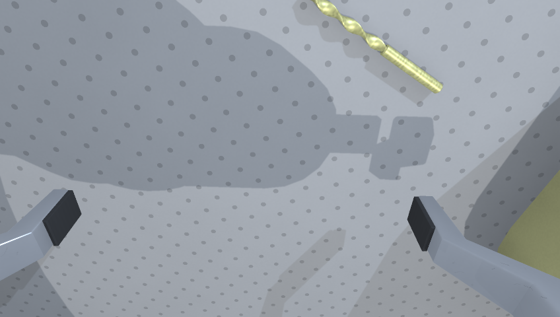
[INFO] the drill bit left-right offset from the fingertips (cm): right: 4
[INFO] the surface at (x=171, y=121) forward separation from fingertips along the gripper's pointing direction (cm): 2
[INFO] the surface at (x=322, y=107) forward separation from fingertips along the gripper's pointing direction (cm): 2
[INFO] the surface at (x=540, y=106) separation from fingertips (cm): 10
